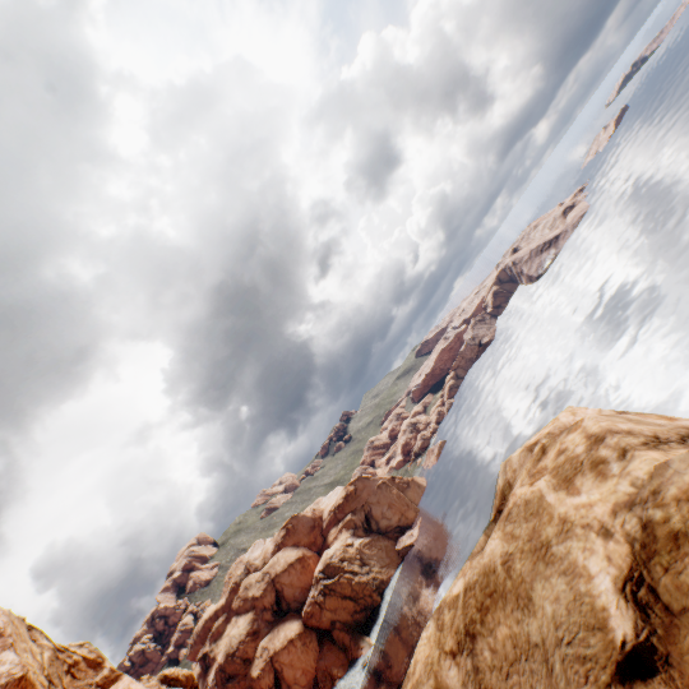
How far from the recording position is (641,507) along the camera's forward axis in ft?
7.89

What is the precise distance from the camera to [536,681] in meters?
2.75

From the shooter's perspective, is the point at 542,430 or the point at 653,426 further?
the point at 542,430

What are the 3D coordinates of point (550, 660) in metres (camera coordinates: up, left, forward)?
(-2.04, -1.33, 2.59)

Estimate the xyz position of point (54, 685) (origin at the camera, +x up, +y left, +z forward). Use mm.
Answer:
(-25947, 22021, 31103)

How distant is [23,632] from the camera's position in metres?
32.7

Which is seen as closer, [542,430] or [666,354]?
[542,430]

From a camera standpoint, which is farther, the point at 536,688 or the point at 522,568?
the point at 522,568

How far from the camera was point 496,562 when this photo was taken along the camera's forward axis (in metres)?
3.68

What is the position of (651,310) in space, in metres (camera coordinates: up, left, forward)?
(5.08, -47.15, 62.07)

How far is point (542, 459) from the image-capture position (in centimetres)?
397

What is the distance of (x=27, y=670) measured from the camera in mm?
28221

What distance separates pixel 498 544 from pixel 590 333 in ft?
284

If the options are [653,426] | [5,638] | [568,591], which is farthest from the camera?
[5,638]

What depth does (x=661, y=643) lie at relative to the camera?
194 centimetres

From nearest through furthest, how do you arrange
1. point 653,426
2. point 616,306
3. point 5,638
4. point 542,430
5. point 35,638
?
point 653,426 → point 542,430 → point 5,638 → point 35,638 → point 616,306

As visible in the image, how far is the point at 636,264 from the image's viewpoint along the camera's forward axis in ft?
252

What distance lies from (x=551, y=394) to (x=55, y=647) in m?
77.9

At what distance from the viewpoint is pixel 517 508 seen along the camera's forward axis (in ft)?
12.7

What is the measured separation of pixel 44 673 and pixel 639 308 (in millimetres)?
84552

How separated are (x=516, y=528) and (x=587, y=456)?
3.32 ft

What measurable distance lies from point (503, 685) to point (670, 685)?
1703 millimetres

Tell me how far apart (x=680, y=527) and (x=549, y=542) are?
1.16 meters
